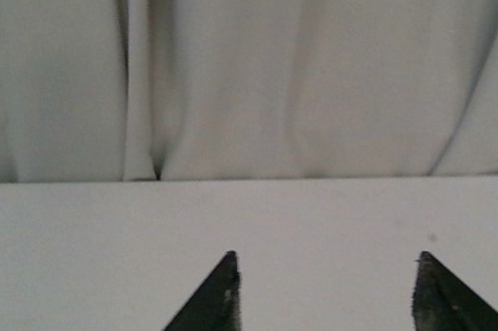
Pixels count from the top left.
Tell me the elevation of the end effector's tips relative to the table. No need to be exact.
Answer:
around 25 centimetres
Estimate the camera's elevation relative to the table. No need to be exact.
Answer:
around 32 centimetres
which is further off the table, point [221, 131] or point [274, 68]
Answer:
point [274, 68]
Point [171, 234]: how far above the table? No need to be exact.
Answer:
around 0 centimetres
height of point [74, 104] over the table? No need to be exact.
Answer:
around 10 centimetres
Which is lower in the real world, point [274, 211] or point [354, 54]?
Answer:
point [274, 211]
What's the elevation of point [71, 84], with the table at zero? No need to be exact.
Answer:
around 12 centimetres
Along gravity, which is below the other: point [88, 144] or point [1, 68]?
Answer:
point [88, 144]
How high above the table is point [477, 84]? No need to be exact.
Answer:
around 13 centimetres
